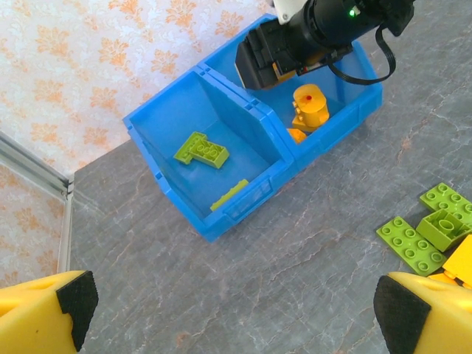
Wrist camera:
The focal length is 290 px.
lateral move to align with the green brick at x=418, y=254: Right 18.8 cm.
the green brick at x=418, y=254 along-axis distance ahead of gripper: 16.6 cm.
